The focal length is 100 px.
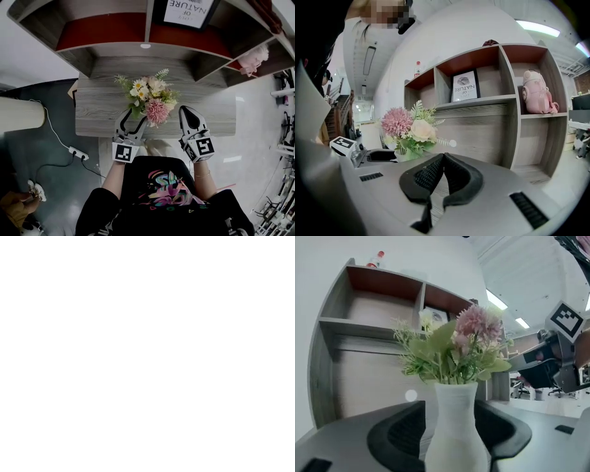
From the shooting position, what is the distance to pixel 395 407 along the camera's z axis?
0.082 metres

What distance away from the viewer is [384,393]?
352mm

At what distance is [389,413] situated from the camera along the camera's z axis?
6.8 cm

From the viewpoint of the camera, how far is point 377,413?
6.7cm

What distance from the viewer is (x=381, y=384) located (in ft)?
1.161

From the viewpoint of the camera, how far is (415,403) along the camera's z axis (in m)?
0.093
